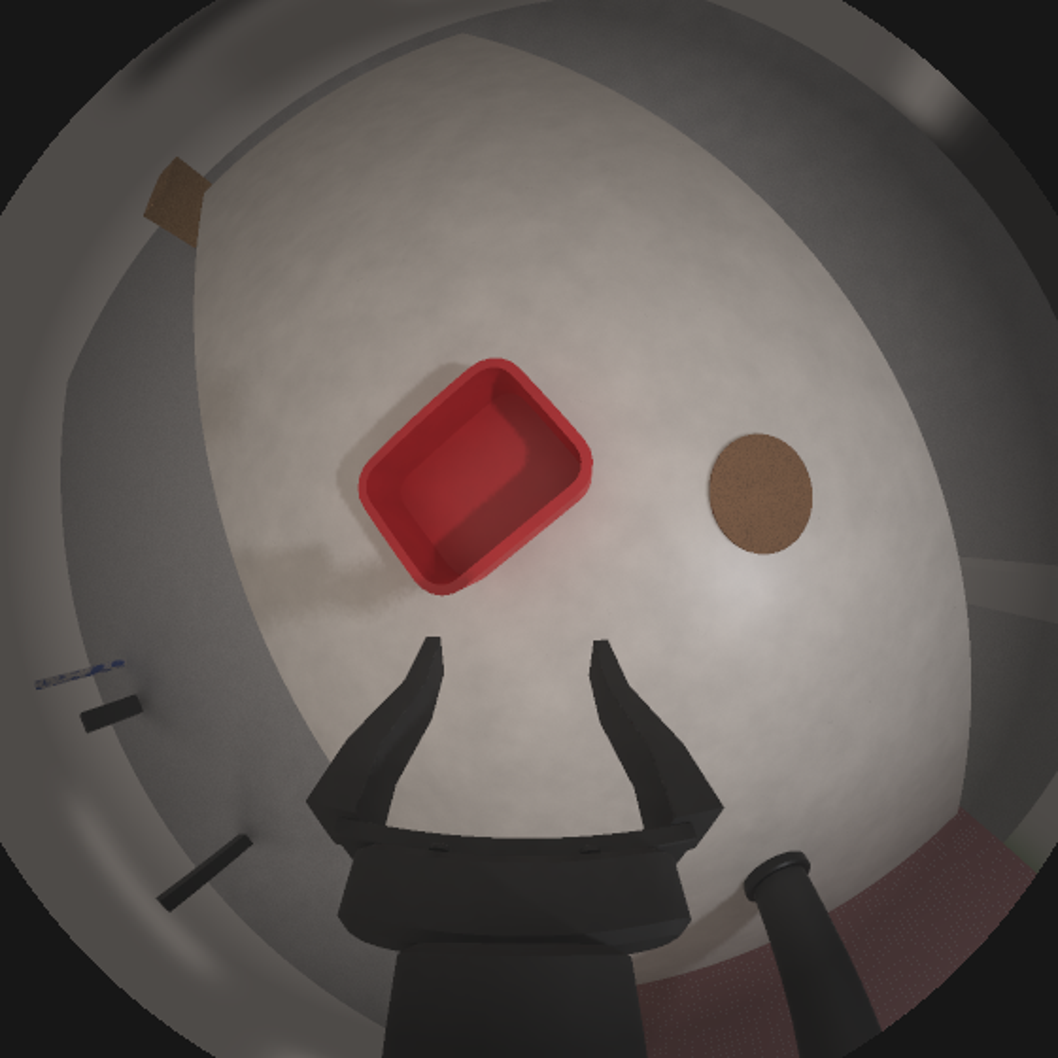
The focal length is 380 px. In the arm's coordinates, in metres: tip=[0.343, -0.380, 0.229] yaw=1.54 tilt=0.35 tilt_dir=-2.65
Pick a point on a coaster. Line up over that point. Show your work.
Coaster: at (760, 494)
Spot straight below the gripper: (551, 594)
Offset right in the image: about 0.175 m
Offset up in the image: about 0.088 m
Image right, in the arm's axes = (cos(yaw), sin(yaw)) = (cos(1.54), sin(1.54)) = (0.031, 1.000)
Image up, in the arm's axes = (-sin(yaw), cos(yaw)) = (-1.000, 0.031)
Move = offset right * image right + offset up * image up = 0.175 * (0.031, 1.000) + 0.088 * (-1.000, 0.031) = (-0.083, 0.178) m
New position = tip + move = (0.343, -0.380) + (-0.083, 0.178) = (0.260, -0.202) m
Distance to move = sqrt((-0.083)^2 + 0.178^2) = 0.196 m
Already lined up (within 0.02 m)? 0.196 >= 0.02, so no
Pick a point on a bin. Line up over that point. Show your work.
Bin: at (475, 477)
Spot straight below the gripper: (551, 594)
Offset right in the image: about -0.067 m
Offset up in the image: about 0.096 m
Image right, in the arm's axes = (cos(yaw), sin(yaw)) = (cos(1.54), sin(1.54)) = (0.031, 1.000)
Image up, in the arm's axes = (-sin(yaw), cos(yaw)) = (-1.000, 0.031)
Move = offset right * image right + offset up * image up = -0.067 * (0.031, 1.000) + 0.096 * (-1.000, 0.031) = (-0.098, -0.064) m
New position = tip + move = (0.343, -0.380) + (-0.098, -0.064) = (0.245, -0.444) m
Distance to move = sqrt((-0.098)^2 + (-0.064)^2) = 0.117 m
Already lined up (within 0.02 m)? 0.117 >= 0.02, so no
